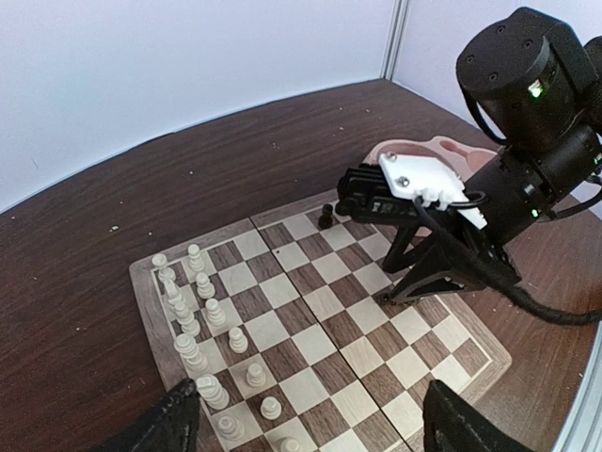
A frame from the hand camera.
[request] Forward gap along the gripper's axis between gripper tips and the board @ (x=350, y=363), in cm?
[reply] The board @ (x=350, y=363) is 12.0 cm ahead.
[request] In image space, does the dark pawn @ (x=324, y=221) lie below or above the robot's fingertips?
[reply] The dark pawn @ (x=324, y=221) appears above the robot's fingertips in the photo.
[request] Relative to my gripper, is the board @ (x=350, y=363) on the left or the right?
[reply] Confirmed: right.
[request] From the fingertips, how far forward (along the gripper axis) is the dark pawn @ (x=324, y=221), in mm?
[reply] Roughly 258 mm ahead of the tips.
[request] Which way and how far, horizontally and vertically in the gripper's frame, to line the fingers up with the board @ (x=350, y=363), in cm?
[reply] Move the gripper 3.2 cm right and 11.3 cm down.
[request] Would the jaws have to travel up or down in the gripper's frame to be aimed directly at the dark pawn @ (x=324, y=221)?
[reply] The gripper should go down.
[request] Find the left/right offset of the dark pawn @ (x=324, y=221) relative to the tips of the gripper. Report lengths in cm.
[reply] Roughly 1.3 cm right.
